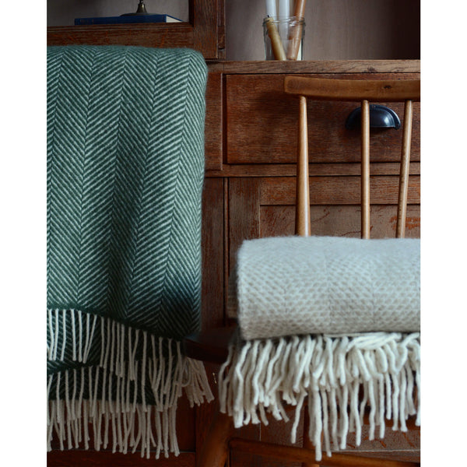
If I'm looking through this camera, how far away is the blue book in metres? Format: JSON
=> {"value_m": 1.49}
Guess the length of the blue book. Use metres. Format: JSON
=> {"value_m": 0.20}
